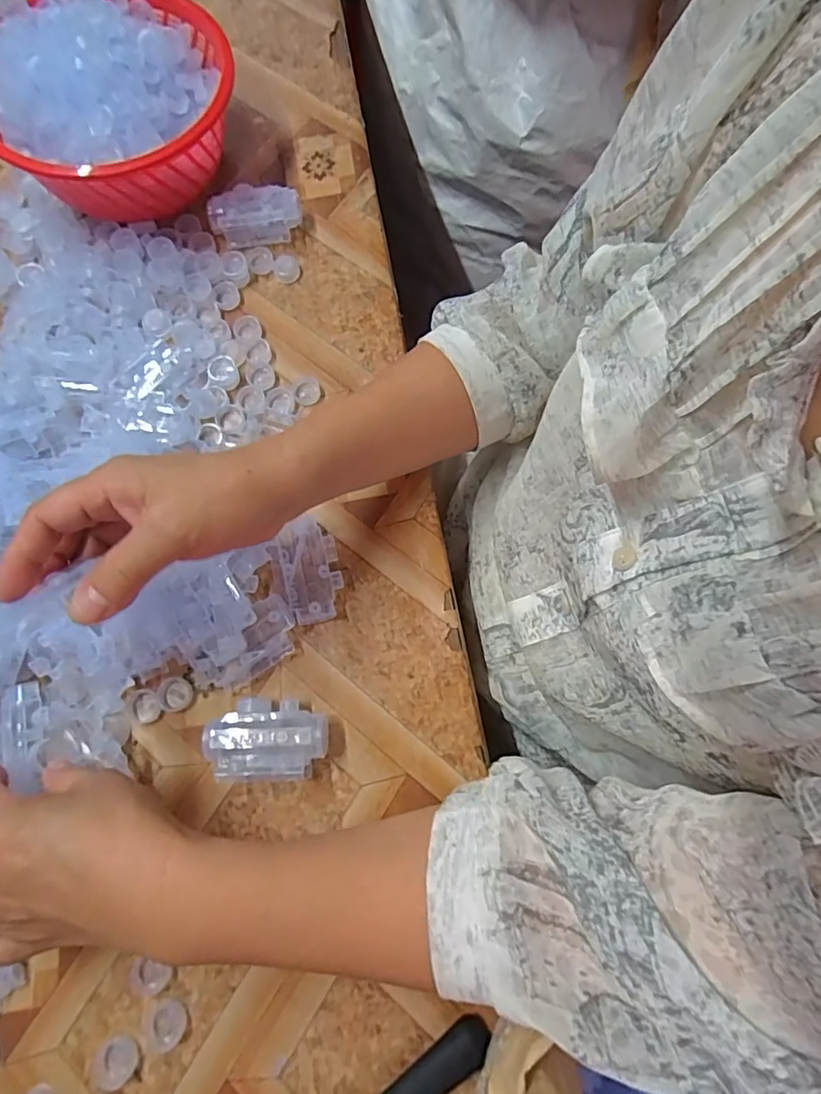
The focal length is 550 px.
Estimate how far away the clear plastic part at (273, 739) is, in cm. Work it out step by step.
Edges: (201, 739), (329, 739)
Actual span ≈ 7.7 cm
Span in pixels = 329 - 201 = 128 px
Depth = focal length × actual span / span in pixels = 550 × 7.7 / 128 = 33.1 cm
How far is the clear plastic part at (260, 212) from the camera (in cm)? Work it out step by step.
Edges: (206, 214), (302, 214)
Actual span ≈ 7.5 cm
Span in pixels = 302 - 206 = 96 px
Depth = focal length × actual span / span in pixels = 550 × 7.5 / 96 = 43.0 cm
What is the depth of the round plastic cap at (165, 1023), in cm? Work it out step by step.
Edges: (166, 997), (166, 1054)
Actual span ≈ 3.1 cm
Span in pixels = 1054 - 997 = 57 px
Depth = focal length × actual span / span in pixels = 550 × 3.1 / 57 = 29.9 cm
